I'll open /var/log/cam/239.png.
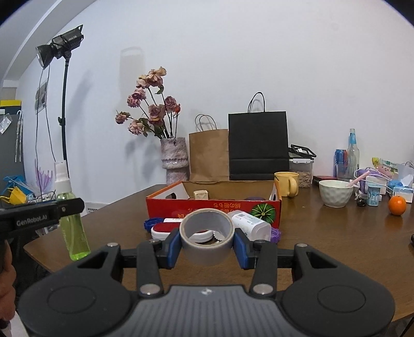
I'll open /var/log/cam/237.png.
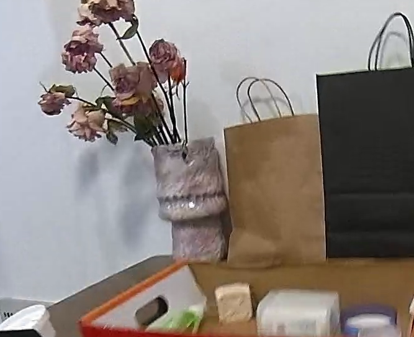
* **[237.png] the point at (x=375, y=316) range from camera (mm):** 497
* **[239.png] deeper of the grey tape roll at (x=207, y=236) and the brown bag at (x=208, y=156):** brown bag
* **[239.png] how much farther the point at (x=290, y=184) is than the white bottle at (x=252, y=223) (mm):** 308
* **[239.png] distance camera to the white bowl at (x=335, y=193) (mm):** 472
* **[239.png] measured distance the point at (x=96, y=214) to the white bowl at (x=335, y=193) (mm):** 783
